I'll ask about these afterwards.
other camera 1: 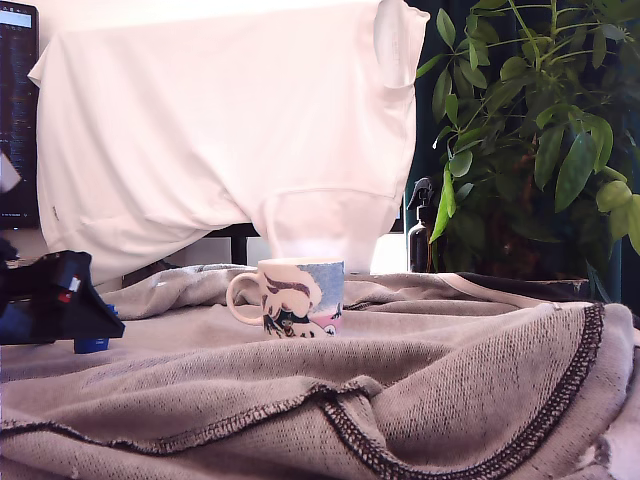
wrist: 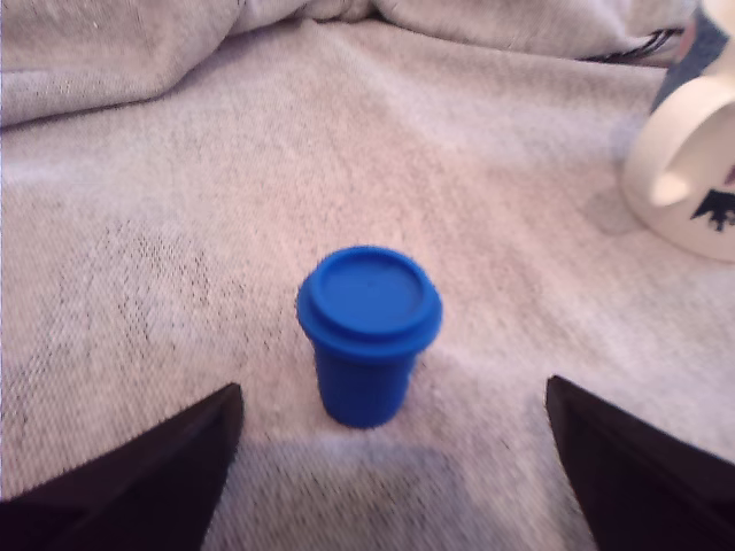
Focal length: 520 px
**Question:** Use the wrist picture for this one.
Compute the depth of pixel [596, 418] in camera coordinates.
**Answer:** 10.5 cm

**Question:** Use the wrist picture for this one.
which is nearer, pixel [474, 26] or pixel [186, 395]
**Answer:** pixel [186, 395]

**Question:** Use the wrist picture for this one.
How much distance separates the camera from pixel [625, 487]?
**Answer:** 9.6 cm

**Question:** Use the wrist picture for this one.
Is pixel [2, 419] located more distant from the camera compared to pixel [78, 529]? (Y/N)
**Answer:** Y

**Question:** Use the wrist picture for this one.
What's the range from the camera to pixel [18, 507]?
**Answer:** 6.5 cm

